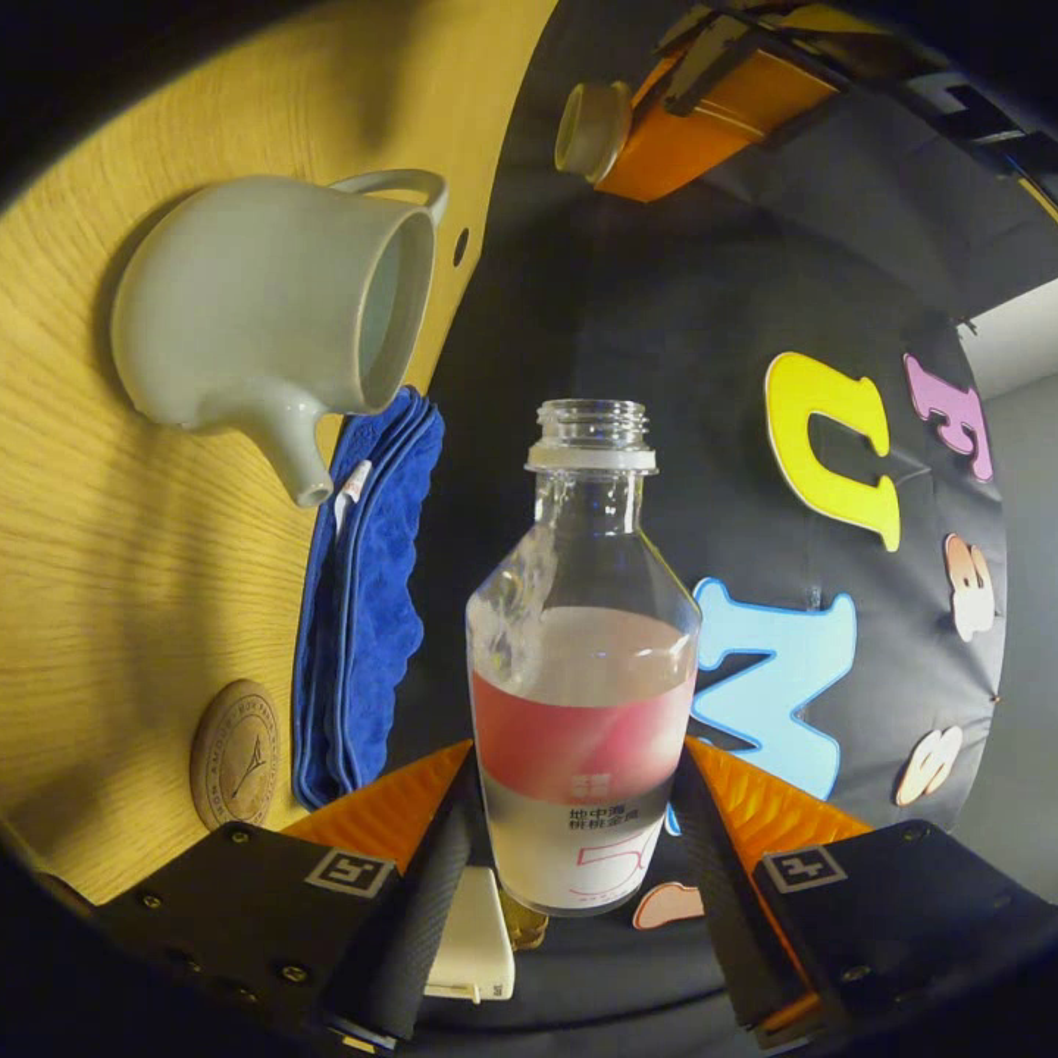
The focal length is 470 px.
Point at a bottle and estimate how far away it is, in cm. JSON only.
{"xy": [579, 612], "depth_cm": 9.1}
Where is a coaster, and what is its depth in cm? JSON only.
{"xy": [234, 744], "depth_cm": 13.1}
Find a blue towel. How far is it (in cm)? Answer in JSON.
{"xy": [357, 634], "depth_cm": 24.4}
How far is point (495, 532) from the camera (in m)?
0.50
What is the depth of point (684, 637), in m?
0.09
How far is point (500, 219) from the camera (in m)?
0.46
